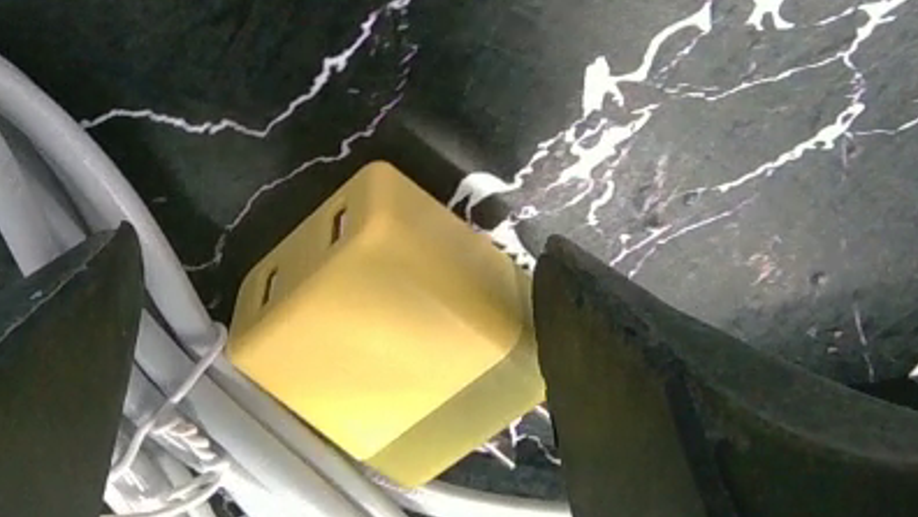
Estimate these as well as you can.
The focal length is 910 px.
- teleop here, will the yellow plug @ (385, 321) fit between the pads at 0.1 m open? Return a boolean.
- True
